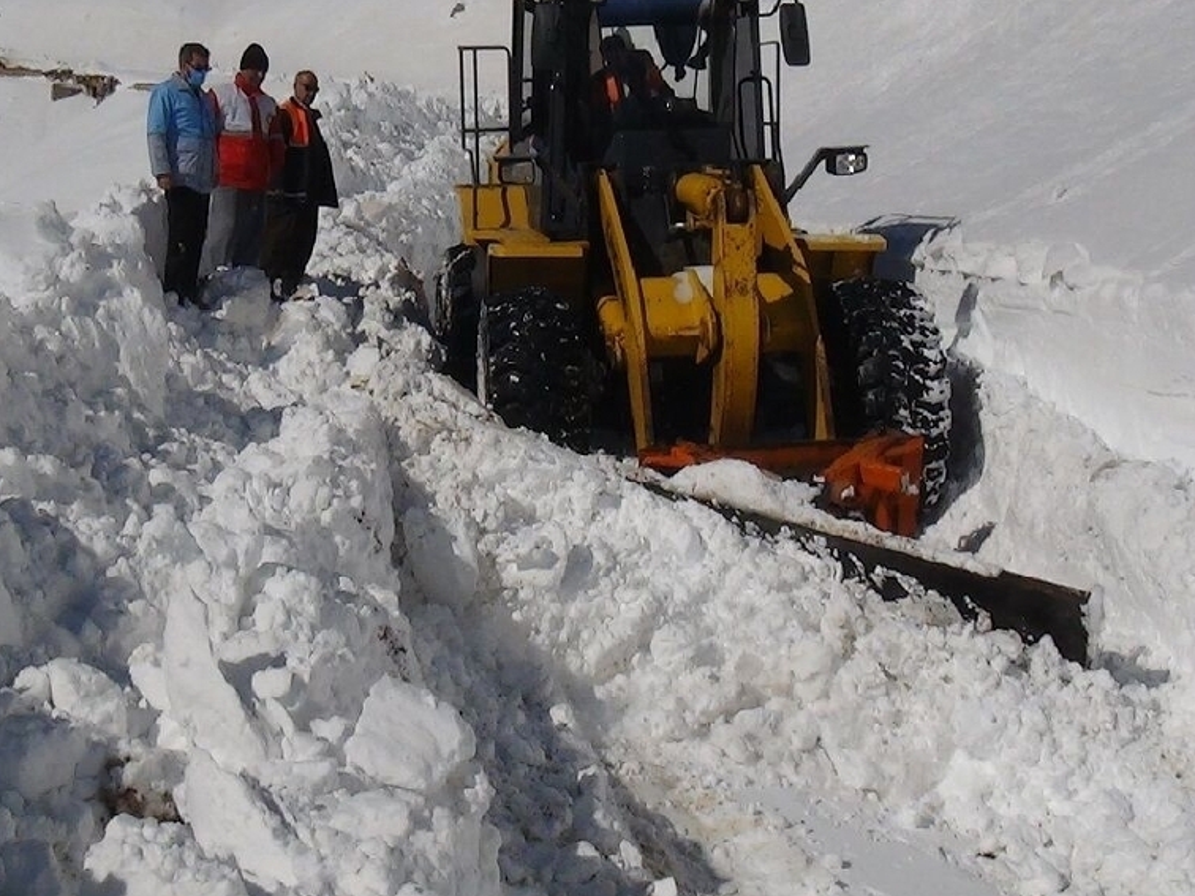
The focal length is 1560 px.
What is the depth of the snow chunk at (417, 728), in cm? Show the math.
Edges: (362, 705), (474, 755)
True span ≈ 27.6 cm
Span in the image = √((474 − 362)² + (755 − 705)²) = 123 px
Distance from the camera = focal length × true span / span in the image = 1560 × 27.6 / 123 = 350.0 cm
